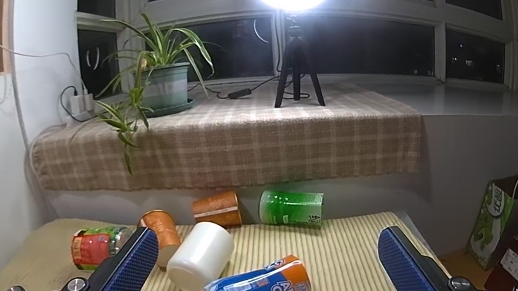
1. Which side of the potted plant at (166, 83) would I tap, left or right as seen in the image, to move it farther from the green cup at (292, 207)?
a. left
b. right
b
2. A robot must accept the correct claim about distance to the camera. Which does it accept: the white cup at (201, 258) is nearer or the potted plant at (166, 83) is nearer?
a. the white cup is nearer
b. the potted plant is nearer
a
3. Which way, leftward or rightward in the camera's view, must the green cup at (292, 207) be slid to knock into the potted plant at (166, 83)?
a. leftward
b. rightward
a
